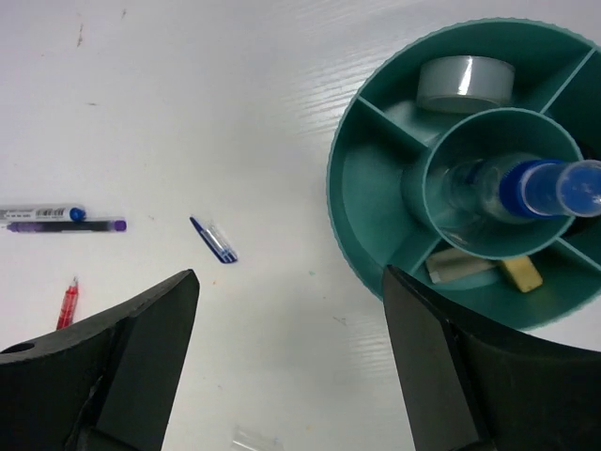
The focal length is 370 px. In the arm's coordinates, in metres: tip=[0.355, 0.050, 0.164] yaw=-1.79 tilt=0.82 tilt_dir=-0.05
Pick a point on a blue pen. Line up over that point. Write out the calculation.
Blue pen: at (218, 244)
Spot straight below the gripper: (327, 241)
Error right in the picture ≈ -0.088 m
Error up in the picture ≈ -0.003 m
Picture right, in the arm's axes = (cos(yaw), sin(yaw)) = (cos(-1.79), sin(-1.79)) = (-0.217, -0.976)
Picture up, in the arm's axes = (-sin(yaw), cos(yaw)) = (0.976, -0.217)
Move = error right × picture right + error up × picture up = -0.088 × (-0.217, -0.976) + (-0.003) × (0.976, -0.217) = (0.016, 0.087) m
Goal = tip + move = (0.355, 0.050) + (0.016, 0.087) = (0.371, 0.137) m
Distance to move = √(0.016² + 0.087²) = 0.088 m
Lined up to begin with (within 0.02 m)? 0.088 ≥ 0.02, so no
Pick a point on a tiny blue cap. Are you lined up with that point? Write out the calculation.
Tiny blue cap: at (76, 213)
Spot straight below the gripper: (327, 241)
Error right in the picture ≈ -0.211 m
Error up in the picture ≈ 0.023 m
Picture right, in the arm's axes = (cos(yaw), sin(yaw)) = (cos(-1.79), sin(-1.79)) = (-0.217, -0.976)
Picture up, in the arm's axes = (-sin(yaw), cos(yaw)) = (0.976, -0.217)
Move = error right × picture right + error up × picture up = -0.211 × (-0.217, -0.976) + 0.023 × (0.976, -0.217) = (0.068, 0.201) m
Goal = tip + move = (0.355, 0.050) + (0.068, 0.201) = (0.423, 0.251) m
Distance to move = √(0.068² + 0.201²) = 0.212 m
Lined up (within 0.02 m)? 0.212 ≥ 0.02, so no
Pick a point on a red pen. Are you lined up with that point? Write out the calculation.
Red pen: at (69, 301)
Spot straight below the gripper: (327, 241)
Error right in the picture ≈ -0.230 m
Error up in the picture ≈ -0.054 m
Picture right, in the arm's axes = (cos(yaw), sin(yaw)) = (cos(-1.79), sin(-1.79)) = (-0.217, -0.976)
Picture up, in the arm's axes = (-sin(yaw), cos(yaw)) = (0.976, -0.217)
Move = error right × picture right + error up × picture up = -0.230 × (-0.217, -0.976) + (-0.054) × (0.976, -0.217) = (-0.003, 0.236) m
Goal = tip + move = (0.355, 0.050) + (-0.003, 0.236) = (0.352, 0.286) m
Distance to move = √((-0.003)² + 0.236²) = 0.236 m
Lined up (within 0.02 m)? 0.236 ≥ 0.02, so no
